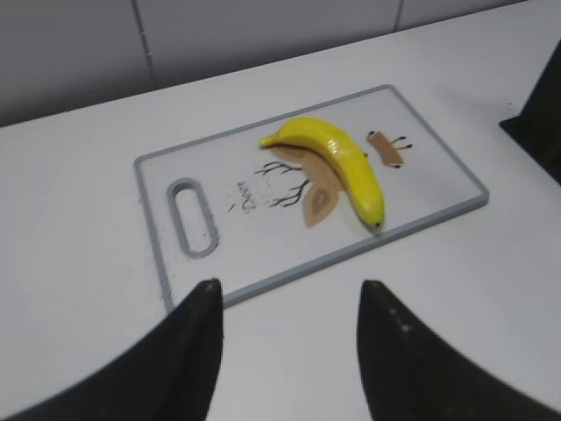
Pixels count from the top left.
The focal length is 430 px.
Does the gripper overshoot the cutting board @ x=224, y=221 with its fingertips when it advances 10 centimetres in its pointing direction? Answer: no
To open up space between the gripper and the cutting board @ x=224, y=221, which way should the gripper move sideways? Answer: right
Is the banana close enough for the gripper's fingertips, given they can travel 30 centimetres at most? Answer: no
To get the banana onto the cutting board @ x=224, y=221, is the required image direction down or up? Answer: down
